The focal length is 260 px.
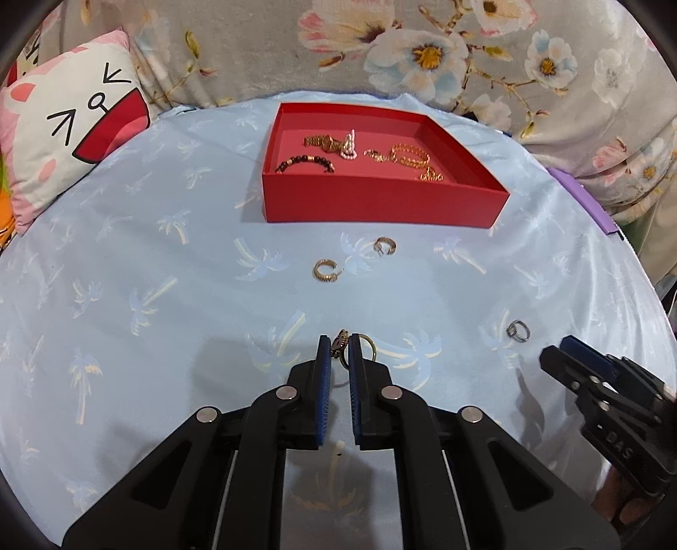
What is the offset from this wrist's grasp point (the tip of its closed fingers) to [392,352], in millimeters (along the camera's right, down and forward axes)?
(34, 14, 24)

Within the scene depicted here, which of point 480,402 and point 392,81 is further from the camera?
point 392,81

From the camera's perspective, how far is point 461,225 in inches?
9.77

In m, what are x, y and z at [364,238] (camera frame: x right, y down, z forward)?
(0.021, -0.031, 0.218)

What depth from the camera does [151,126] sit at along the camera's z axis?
1.157 ft

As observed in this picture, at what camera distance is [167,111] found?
40.9 centimetres

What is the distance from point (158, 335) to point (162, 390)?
38 millimetres

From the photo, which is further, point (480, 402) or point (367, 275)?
point (367, 275)

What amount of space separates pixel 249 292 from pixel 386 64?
522 mm

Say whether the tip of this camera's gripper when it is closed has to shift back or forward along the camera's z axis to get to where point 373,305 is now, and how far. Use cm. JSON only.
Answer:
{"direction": "forward", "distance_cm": 4.5}

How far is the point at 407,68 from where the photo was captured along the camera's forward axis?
40.1 centimetres

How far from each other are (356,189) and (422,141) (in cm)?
27.5

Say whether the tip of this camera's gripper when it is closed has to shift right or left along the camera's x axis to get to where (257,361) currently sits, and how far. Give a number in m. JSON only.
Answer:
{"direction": "left", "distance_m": 0.047}

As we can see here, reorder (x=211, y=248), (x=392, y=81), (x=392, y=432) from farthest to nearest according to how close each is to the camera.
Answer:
1. (x=392, y=81)
2. (x=211, y=248)
3. (x=392, y=432)

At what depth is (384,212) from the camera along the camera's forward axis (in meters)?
0.225

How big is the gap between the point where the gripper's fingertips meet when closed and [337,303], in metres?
0.046

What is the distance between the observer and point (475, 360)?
0.154 m

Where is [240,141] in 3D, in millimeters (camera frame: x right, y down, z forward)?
(-141, -191, 321)

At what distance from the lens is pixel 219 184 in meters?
0.253

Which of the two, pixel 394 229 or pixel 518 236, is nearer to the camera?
pixel 394 229

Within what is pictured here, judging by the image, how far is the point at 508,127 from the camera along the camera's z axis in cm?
48.5

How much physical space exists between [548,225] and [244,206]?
16.22 inches

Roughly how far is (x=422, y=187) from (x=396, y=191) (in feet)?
0.077

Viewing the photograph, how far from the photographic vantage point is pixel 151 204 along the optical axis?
8.81 inches

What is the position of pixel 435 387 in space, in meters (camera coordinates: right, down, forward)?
(0.059, 0.069, 0.140)

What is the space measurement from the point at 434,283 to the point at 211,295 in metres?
0.167

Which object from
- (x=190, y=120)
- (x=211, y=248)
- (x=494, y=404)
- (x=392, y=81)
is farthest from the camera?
(x=392, y=81)
